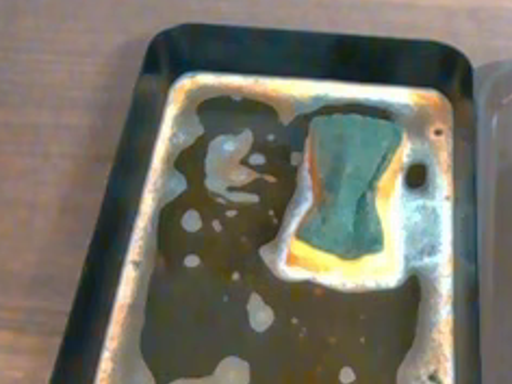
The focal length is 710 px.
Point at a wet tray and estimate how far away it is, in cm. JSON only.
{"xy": [265, 380], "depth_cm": 34.1}
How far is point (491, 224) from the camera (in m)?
0.39
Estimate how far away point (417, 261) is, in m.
0.38
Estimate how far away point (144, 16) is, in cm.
46.3
